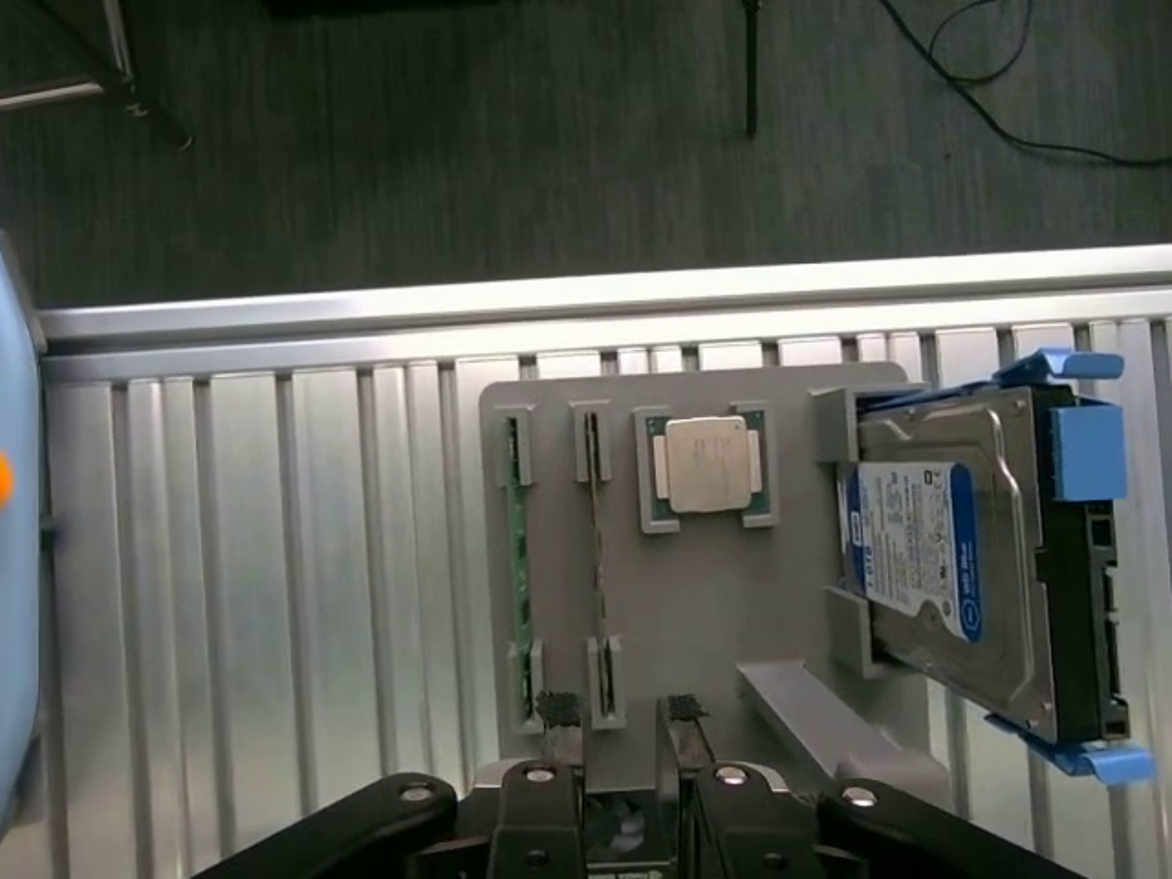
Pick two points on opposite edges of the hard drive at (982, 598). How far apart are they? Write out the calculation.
Real size ≈ 10.3 cm
Opposite edges: (967, 388), (991, 712)
Size in the image = √((991 - 967)² + (712 - 388)²) = 325 px
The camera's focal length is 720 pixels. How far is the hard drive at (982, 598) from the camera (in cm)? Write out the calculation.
Distance = focal length · real size / size in the image = 720 · 10.3 / 325 = 22.8 cm
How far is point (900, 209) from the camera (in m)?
1.222
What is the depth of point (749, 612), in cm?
34.4
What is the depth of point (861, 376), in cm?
35.0
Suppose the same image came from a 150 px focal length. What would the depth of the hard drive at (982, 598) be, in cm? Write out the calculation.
Distance = focal length · real size / size in the image = 150 · 10.3 / 325 = 4.8 cm
